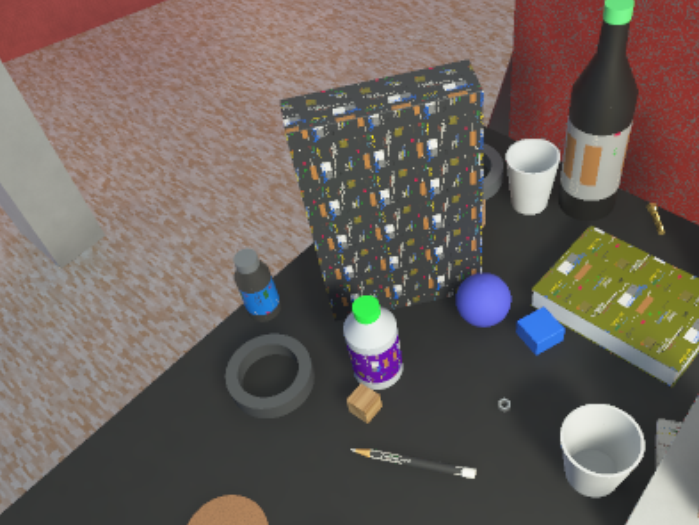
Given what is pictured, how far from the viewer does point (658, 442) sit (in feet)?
2.552

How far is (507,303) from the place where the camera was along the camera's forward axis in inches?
34.73

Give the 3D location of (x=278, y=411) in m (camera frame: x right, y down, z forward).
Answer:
(-0.084, 0.178, 0.867)

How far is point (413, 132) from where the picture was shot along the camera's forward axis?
2.425 feet

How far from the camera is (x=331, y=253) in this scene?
85.4 cm

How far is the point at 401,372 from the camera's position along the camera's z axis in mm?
887

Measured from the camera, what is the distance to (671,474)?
0.710 m

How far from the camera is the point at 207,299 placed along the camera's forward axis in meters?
2.213

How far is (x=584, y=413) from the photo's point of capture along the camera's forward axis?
2.458 feet

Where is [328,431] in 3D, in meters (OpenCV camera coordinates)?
(-0.025, 0.199, 0.854)

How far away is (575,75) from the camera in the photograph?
1.168 meters
